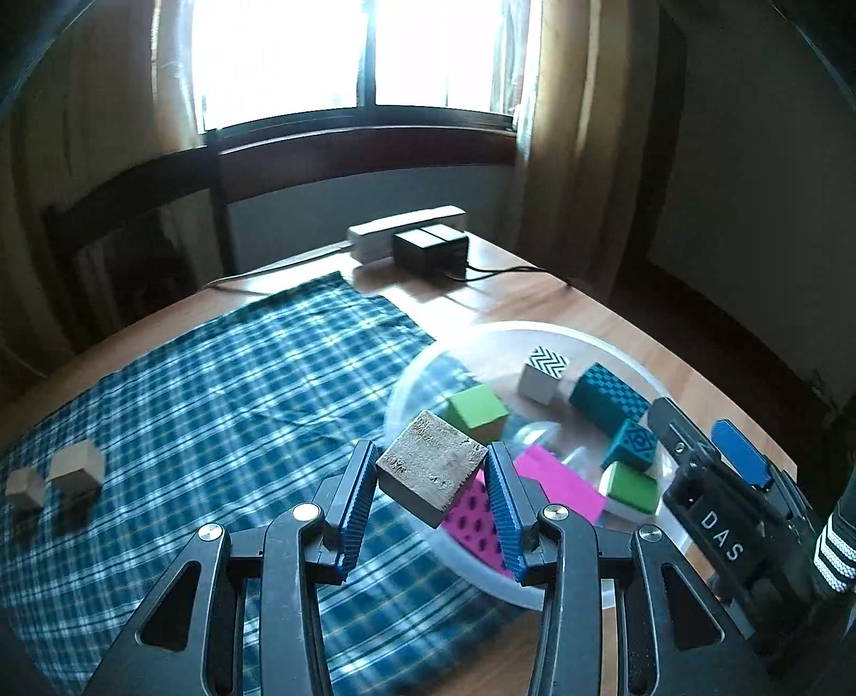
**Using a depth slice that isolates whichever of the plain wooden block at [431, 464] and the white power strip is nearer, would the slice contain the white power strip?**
No.

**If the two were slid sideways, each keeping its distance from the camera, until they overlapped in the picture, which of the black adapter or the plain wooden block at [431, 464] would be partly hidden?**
The black adapter.

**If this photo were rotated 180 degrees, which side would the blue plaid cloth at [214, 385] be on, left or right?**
Right.

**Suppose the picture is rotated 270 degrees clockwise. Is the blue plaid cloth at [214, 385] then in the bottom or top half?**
Bottom.

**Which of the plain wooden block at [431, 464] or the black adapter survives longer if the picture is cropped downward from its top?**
The plain wooden block.

